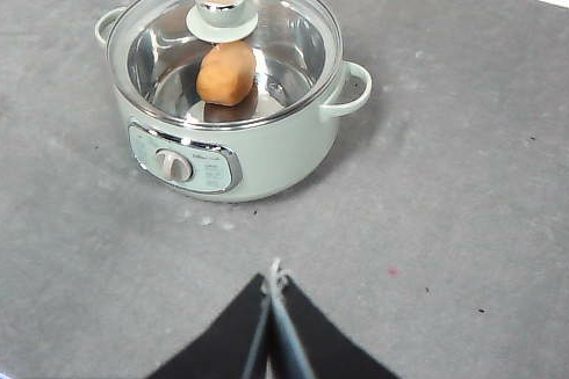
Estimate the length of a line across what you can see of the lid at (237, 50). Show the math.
Real size ≈ 24.1 cm
Edges: (107, 50), (340, 50)
Apparent size = 340 − 107 = 233 px
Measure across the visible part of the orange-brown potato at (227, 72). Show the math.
Real size ≈ 6.0 cm
Edges: (200, 69), (254, 76)
Apparent size = √((254 − 200)² + (76 − 69)²) = 54 px
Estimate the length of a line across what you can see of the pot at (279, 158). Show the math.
Real size ≈ 22.9 cm
Edges: (123, 119), (341, 50)
Apparent size = √((341 − 123)² + (119 − 50)²) = 229 px
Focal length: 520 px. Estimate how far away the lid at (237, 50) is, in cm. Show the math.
Depth = focal length × real size ÷ apparent size = 520 × 24.1 ÷ 233 = 53.8 cm
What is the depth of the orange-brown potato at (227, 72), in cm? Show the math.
Depth = focal length × real size ÷ apparent size = 520 × 6.0 ÷ 54 = 57.8 cm
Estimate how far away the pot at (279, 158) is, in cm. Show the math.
Depth = focal length × real size ÷ apparent size = 520 × 22.9 ÷ 229 = 52.0 cm
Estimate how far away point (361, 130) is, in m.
0.64
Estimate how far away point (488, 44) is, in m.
0.73
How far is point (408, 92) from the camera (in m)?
0.68
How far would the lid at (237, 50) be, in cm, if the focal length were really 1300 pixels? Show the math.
Depth = focal length × real size ÷ apparent size = 1300 × 24.1 ÷ 233 = 134.5 cm
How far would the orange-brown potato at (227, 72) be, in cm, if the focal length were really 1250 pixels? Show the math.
Depth = focal length × real size ÷ apparent size = 1250 × 6.0 ÷ 54 = 138.9 cm
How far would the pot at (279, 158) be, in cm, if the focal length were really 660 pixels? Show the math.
Depth = focal length × real size ÷ apparent size = 660 × 22.9 ÷ 229 = 66.0 cm
